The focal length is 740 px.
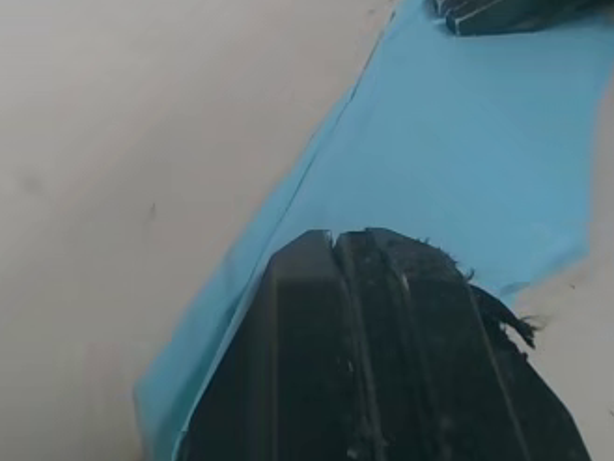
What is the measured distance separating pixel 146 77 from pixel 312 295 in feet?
0.177

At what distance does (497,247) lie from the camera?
4.27 inches

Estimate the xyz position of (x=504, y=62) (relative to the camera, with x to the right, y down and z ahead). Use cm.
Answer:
(3.4, -2.9, 12.4)

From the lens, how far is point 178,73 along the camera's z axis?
111 mm

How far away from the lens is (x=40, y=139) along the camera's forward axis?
0.328 feet

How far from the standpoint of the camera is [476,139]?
0.375 ft

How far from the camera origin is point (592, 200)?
0.117 metres

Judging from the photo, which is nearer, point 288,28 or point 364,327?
point 364,327

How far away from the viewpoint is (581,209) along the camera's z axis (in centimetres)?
11.5

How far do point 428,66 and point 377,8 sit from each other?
0.015m

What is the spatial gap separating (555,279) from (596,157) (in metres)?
0.024

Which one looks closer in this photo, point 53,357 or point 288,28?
point 53,357

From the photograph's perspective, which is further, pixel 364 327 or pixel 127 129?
pixel 127 129

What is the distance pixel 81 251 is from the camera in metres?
0.094

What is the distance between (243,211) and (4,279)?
3.2cm

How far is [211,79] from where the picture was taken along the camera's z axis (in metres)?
0.112

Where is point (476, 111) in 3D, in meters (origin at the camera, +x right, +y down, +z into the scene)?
(0.027, -0.019, 0.117)

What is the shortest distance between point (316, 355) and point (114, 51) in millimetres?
66

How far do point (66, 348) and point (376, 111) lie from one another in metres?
0.057

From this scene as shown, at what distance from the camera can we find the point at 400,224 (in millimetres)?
103

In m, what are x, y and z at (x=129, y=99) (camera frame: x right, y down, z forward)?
(-0.026, -0.019, 0.106)
